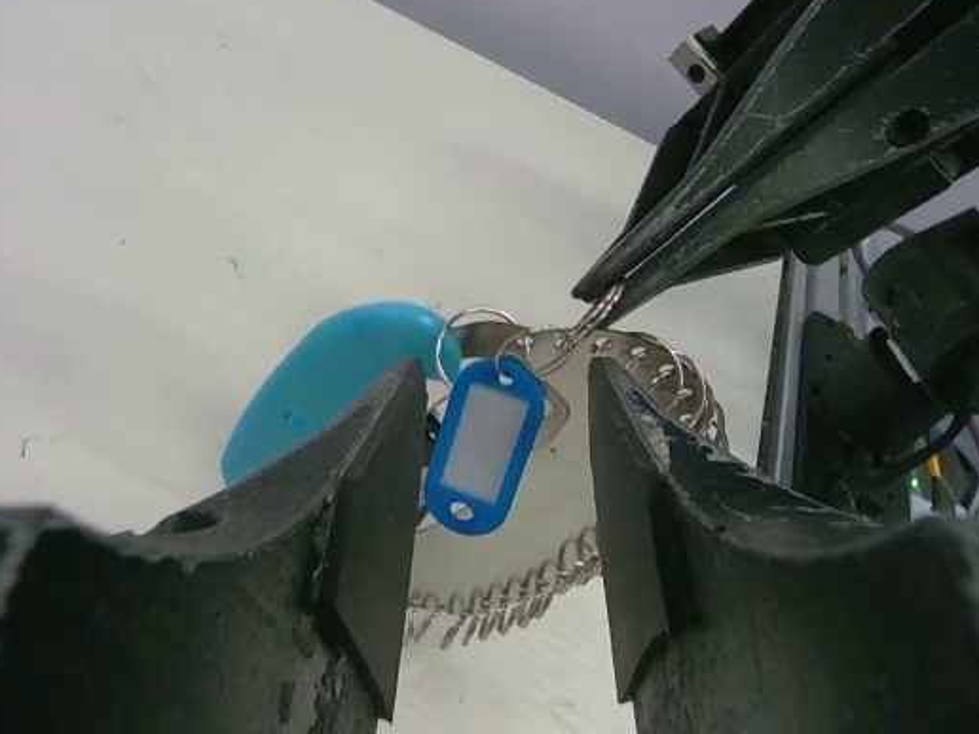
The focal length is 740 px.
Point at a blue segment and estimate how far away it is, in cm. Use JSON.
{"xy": [490, 514], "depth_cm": 17.5}
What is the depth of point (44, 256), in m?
0.359
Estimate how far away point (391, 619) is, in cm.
10.4
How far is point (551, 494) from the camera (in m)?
0.202
